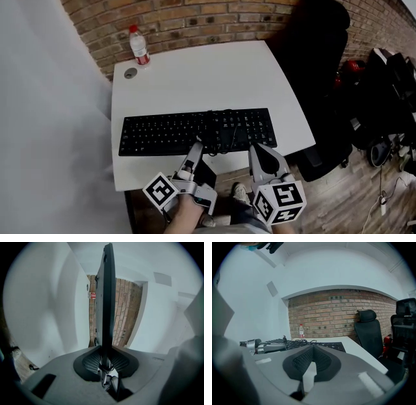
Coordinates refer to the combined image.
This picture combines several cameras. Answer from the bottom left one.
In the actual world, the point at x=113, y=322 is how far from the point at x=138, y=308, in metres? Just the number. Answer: 0.839
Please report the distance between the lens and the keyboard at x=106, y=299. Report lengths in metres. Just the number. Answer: 0.069
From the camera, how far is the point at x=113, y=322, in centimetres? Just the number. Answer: 7.8
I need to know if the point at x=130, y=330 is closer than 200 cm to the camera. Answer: Yes.
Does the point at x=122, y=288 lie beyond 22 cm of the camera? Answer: Yes.
